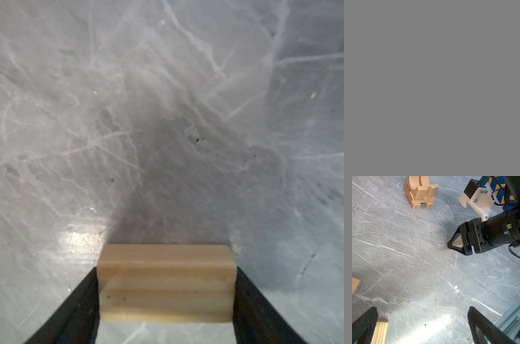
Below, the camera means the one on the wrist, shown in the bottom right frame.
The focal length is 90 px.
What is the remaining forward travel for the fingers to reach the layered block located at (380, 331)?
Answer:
That'd be 28 mm.
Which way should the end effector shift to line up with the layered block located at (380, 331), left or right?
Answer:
Left, judging by the image.
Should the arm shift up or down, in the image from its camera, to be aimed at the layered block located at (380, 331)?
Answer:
Nudge it down.
